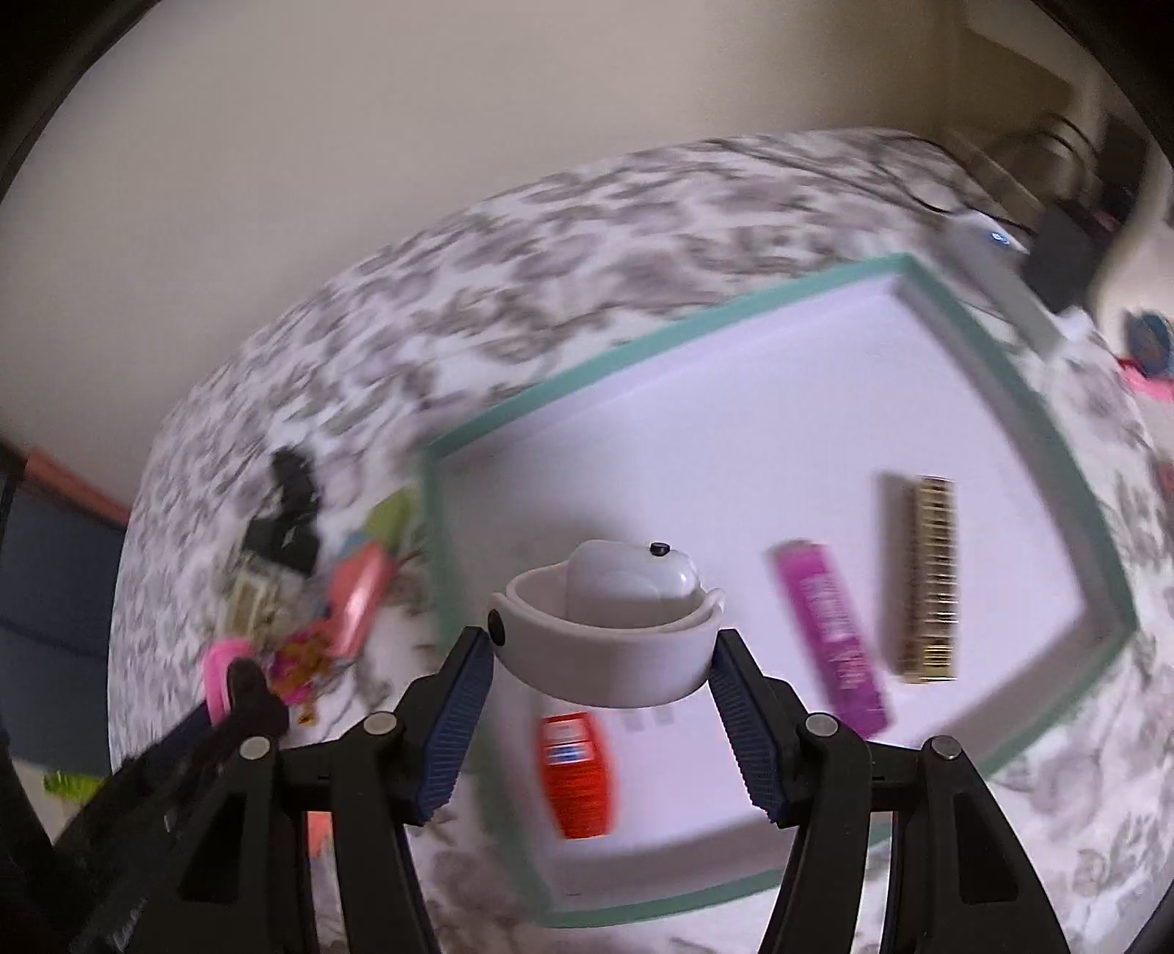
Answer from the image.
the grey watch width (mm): 51
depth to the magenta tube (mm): 147
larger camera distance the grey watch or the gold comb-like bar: gold comb-like bar
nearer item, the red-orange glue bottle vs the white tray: red-orange glue bottle
